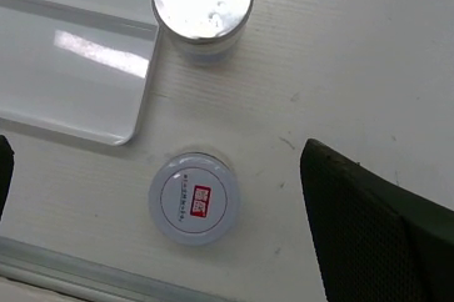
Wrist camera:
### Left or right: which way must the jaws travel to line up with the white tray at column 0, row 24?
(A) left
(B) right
(A)

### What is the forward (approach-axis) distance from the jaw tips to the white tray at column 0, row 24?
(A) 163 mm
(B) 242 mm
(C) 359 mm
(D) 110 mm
(B)

